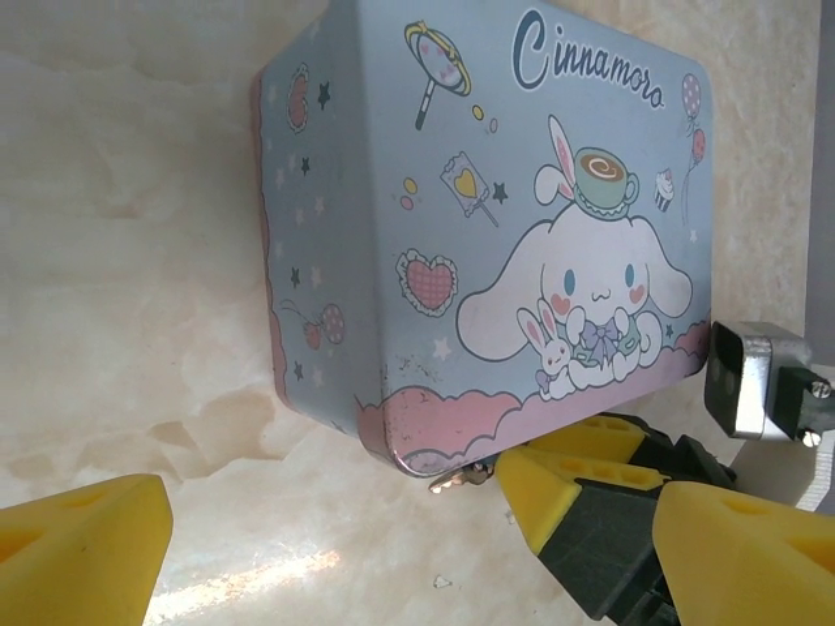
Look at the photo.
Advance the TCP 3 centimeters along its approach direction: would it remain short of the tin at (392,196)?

yes

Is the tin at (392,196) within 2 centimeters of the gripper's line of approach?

no

